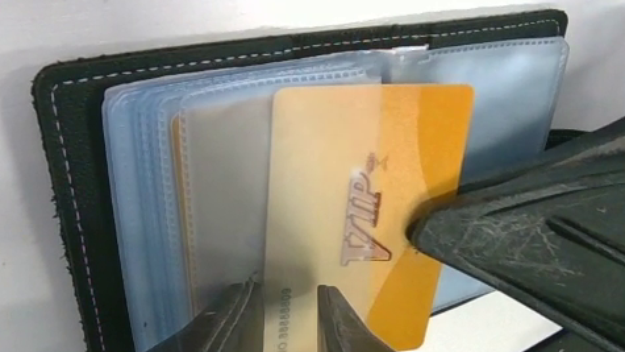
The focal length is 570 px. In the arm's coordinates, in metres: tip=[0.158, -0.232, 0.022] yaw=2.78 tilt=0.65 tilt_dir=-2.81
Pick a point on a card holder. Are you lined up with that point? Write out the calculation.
Card holder: pixel (73, 82)
Where the gripper would land, going straight down: (274, 281)
Error right in the picture ≈ -0.041 m
Error up in the picture ≈ 0.058 m
Picture right, in the arm's axes = (cos(yaw), sin(yaw)) = (cos(2.78), sin(2.78)) = (-0.935, 0.354)
Picture up, in the arm's axes = (-sin(yaw), cos(yaw)) = (-0.354, -0.935)
Move = error right · picture right + error up · picture up = -0.041 · (-0.935, 0.354) + 0.058 · (-0.354, -0.935) = (0.018, -0.069) m
Goal = tip + move = (0.158, -0.232) + (0.018, -0.069) = (0.176, -0.301) m
Length of the move = √(0.018² + (-0.069)²) = 0.071 m
Lined up (within 0.02 m)? 0.071 ≥ 0.02, so no
